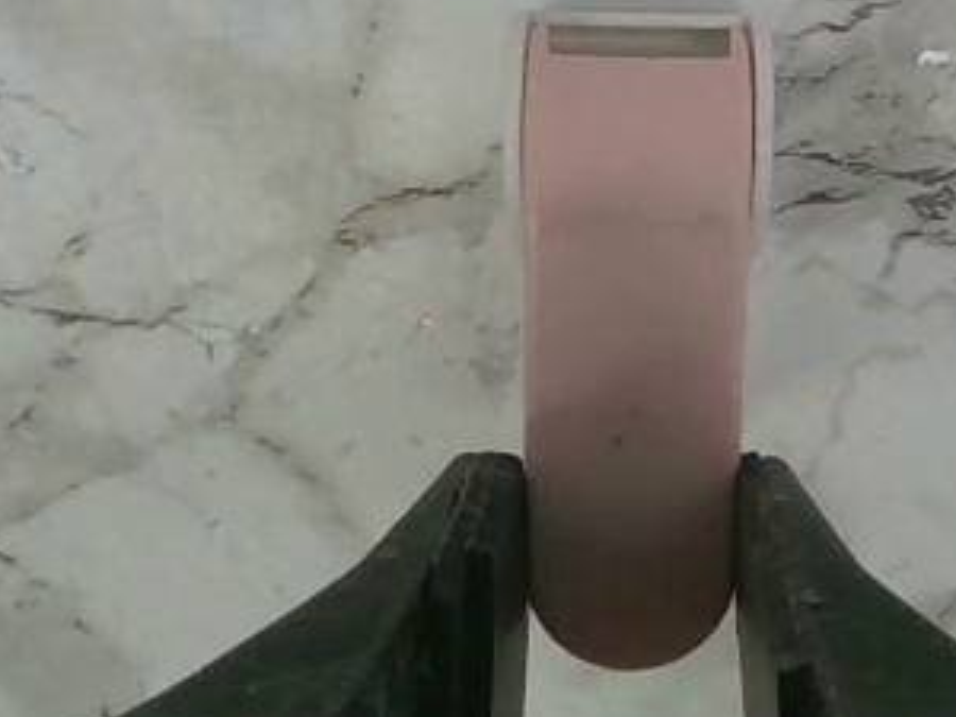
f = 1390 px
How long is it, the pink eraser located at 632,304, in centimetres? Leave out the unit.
6.8
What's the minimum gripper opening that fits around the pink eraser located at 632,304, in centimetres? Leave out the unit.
2.2
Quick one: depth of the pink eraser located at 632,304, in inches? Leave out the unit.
5.3
